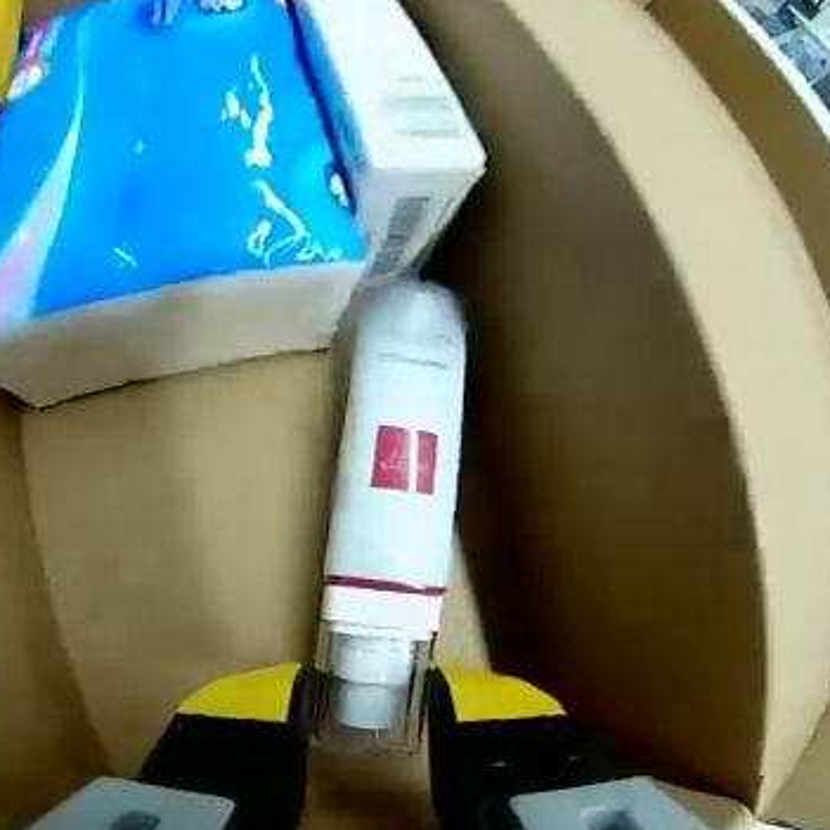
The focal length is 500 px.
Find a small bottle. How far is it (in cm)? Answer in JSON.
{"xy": [398, 452], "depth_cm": 11.6}
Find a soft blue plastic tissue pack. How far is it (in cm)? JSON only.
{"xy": [161, 152], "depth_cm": 9.5}
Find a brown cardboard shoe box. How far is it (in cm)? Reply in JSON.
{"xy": [703, 483], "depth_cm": 7.5}
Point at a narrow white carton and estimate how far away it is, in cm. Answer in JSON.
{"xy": [410, 150], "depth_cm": 9.5}
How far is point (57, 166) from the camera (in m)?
0.090
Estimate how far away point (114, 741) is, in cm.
12.0
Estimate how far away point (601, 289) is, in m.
0.089
